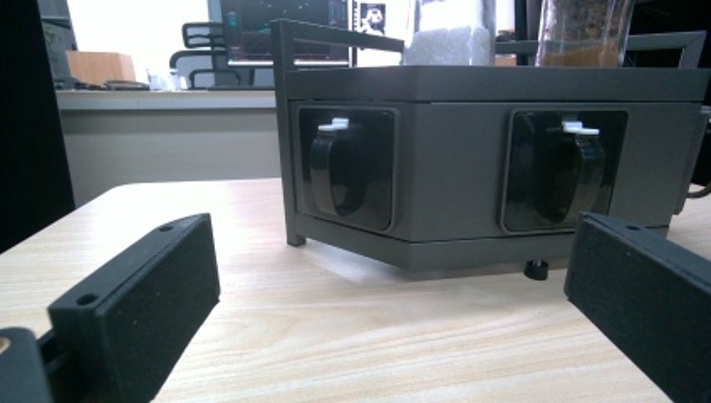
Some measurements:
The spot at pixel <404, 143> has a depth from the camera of 6 in.
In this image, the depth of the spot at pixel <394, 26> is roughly 71 in.
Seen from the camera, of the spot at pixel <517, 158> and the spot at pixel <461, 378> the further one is the spot at pixel <517, 158>.
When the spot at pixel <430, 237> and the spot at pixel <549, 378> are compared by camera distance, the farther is the spot at pixel <430, 237>.
